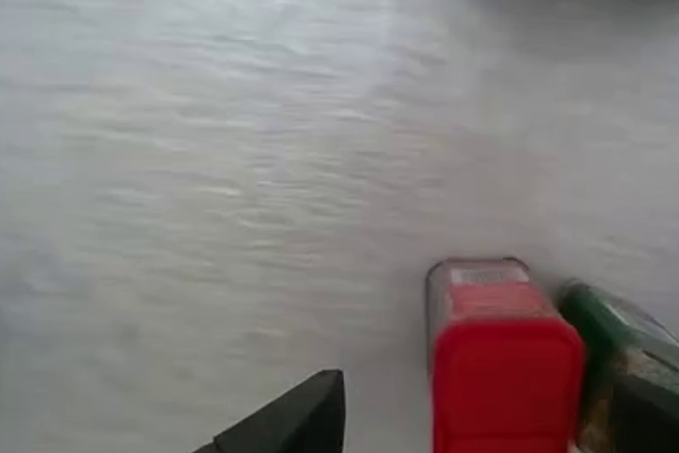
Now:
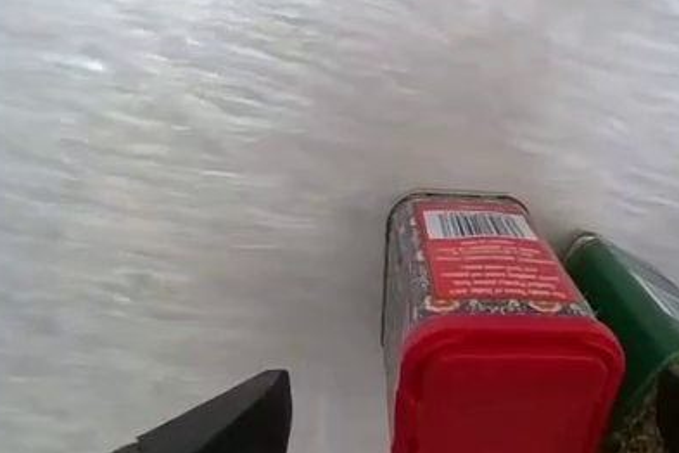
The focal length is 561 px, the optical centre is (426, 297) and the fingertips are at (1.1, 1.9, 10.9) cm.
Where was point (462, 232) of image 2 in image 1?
[476, 279]
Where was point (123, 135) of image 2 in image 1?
[248, 235]
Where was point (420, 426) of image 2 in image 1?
[449, 401]
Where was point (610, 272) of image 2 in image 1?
[588, 303]
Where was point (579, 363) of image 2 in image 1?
[552, 347]
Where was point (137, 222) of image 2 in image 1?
[252, 294]
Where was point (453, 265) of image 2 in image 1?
[467, 294]
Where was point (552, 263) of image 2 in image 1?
[537, 293]
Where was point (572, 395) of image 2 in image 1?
[550, 369]
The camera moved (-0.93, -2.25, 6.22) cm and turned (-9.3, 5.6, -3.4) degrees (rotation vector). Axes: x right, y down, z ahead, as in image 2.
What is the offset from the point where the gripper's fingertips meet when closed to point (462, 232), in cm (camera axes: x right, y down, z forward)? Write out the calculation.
Match in image 1: (476, 279)
Lens distortion: small
With the camera's turn undone = (476, 279) rotated by (9.3, -5.6, 3.4) degrees = (425, 188)
Shift in y = 188 - 232 = -44 px
Pixels from centre = 188 - 297 = -109 px
Depth = (focal length * move down - pixels from centre * move ahead) / shift = (561 * (-2.25) - (-109) * 6.22) / (-44) = (-1262.25 - (-677.98)) / (-44) = -584.27 / (-44) = 13.3 cm
Right of the camera = (x - centre x) * depth / focal length = (462 - 426) * 13.3 / 561 = 0.9 cm
Down from the camera = (y - centre y) * depth / focal length = (232 - 297) * 13.3 / 561 = -1.5 cm
Offset = (right, down, depth) - fingertips = (0.9, -1.5, 13.3) - (1.1, 1.9, 10.9) = (-0.2, -3.4, 2.4) cm
Is that point where the fingertips would close? no
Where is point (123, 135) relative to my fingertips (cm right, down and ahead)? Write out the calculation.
Match in image 1: (248, 235)
Lens distortion: small
With the camera's turn undone = (248, 235) rotated by (9.3, -5.6, 3.4) degrees = (185, 123)
Shift in x = 185 - 123 = 62 px
Pixels from centre = 185 - 426 = -241 px
Depth = (focal length * move right - pixels from centre * move ahead) / shift = (561 * (-0.93) - (-241) * 6.22) / 62 = (-521.73 - (-1499.02)) / 62 = 977.29 / 62 = 15.8 cm
Right of the camera = (x - centre x) * depth / focal length = (123 - 426) * 15.8 / 561 = -8.5 cm
Down from the camera = (y - centre y) * depth / focal length = (135 - 297) * 15.8 / 561 = -4.6 cm
Offset = (right, down, depth) - fingertips = (-8.5, -4.6, 15.8) - (1.1, 1.9, 10.9) = (-9.6, -6.5, 4.9) cm
Is that point where the fingertips would close? no
